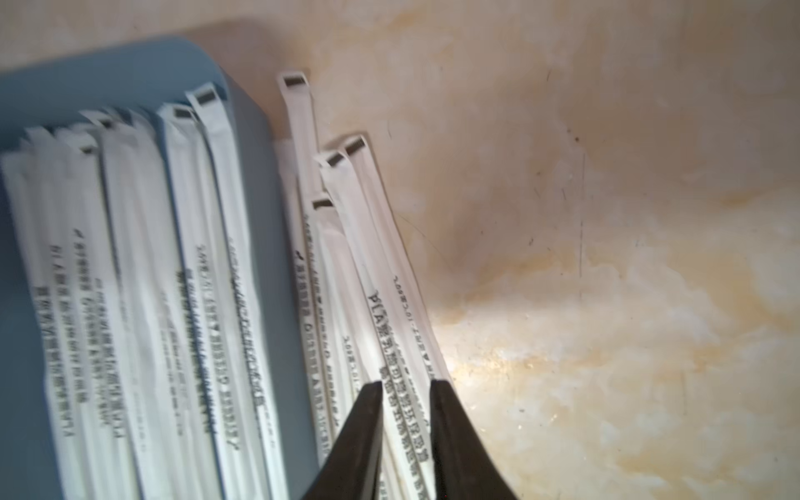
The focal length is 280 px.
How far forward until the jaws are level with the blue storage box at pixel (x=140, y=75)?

Roughly 8.6 cm.

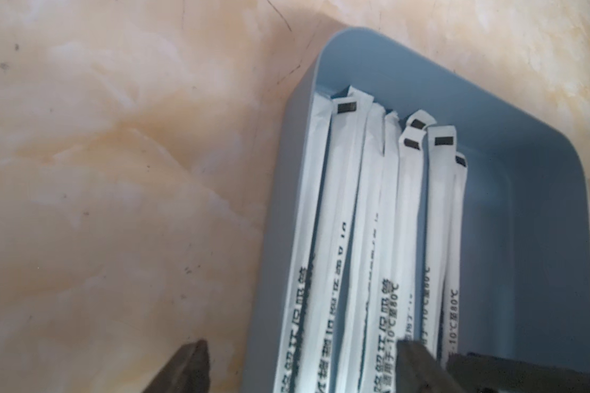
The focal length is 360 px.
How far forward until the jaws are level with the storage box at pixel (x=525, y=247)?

Roughly 11.2 cm.

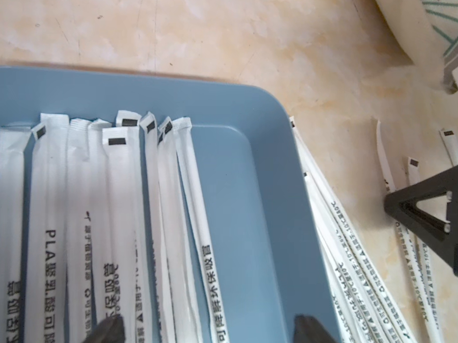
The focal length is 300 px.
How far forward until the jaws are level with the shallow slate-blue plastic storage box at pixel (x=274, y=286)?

Roughly 7.9 cm.

